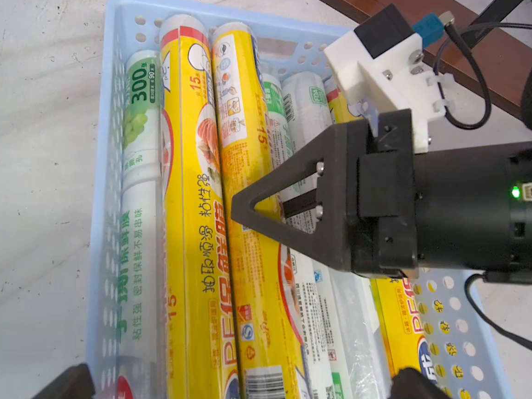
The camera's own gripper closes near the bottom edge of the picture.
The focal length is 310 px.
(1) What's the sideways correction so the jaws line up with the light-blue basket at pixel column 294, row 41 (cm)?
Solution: 4.4 centimeters right
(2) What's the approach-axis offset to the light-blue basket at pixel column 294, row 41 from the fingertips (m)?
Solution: 0.258 meters
